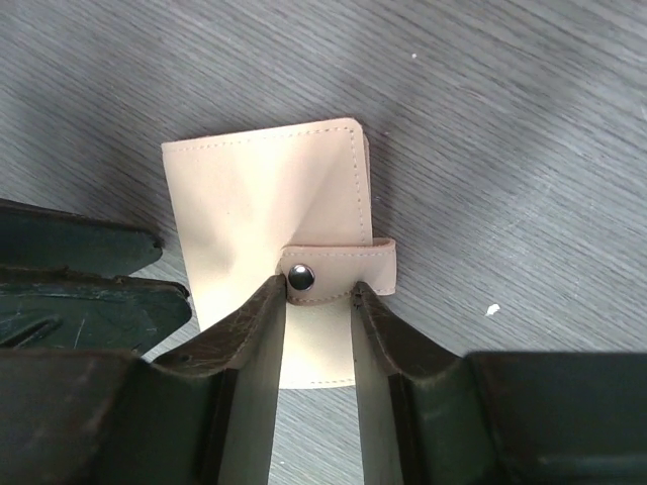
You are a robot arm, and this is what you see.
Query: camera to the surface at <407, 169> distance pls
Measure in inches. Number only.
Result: 5.5
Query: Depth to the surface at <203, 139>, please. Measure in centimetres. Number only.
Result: 13.8
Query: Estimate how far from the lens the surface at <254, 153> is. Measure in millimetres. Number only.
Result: 134
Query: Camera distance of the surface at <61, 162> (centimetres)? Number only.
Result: 17.3
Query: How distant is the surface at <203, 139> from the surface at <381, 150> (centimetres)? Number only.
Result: 6.2
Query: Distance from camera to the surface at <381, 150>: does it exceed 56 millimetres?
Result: Yes
